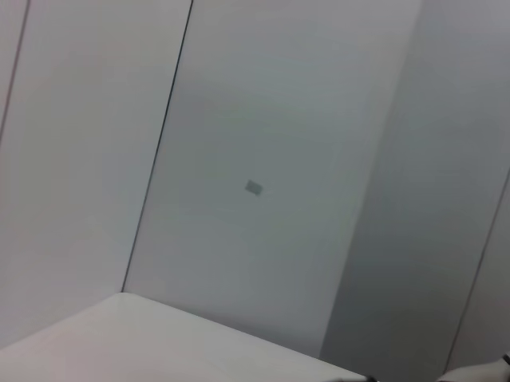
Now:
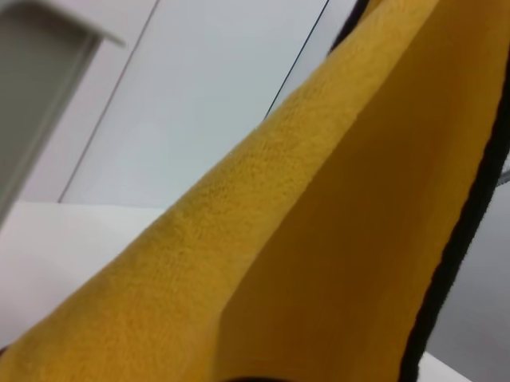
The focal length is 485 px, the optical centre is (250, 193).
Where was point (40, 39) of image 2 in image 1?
out of view
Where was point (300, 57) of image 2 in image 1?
[165, 127]
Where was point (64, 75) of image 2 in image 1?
out of view
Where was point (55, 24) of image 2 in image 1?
out of view
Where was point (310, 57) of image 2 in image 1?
[175, 125]
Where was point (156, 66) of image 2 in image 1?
[16, 208]
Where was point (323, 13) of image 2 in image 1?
[175, 82]
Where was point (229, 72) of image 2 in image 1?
[96, 174]
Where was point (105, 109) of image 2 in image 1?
out of view
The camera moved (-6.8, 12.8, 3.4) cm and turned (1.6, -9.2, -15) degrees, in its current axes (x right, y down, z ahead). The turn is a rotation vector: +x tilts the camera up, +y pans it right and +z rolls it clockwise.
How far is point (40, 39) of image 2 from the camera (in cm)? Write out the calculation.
Same point in image 1: out of view, so can't triangulate
Depth by eye ≈ 14.7 cm
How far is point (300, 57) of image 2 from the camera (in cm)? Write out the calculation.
Same point in image 1: (165, 127)
Lens distortion: small
With the camera's turn undone = (165, 127) rotated by (-1.6, 9.2, 15) degrees = (261, 132)
Disparity in y = 132 − 57 = 75 px
Pixels from centre = 132 − 193 = -61 px
Depth = (focal length × move down − pixels from centre × move ahead) / disparity = (485 × 12.8 − (-61) × 3.4) / 75 = (6208 − (-207.4)) / 75 = 6415.4 / 75 = 85.5 cm
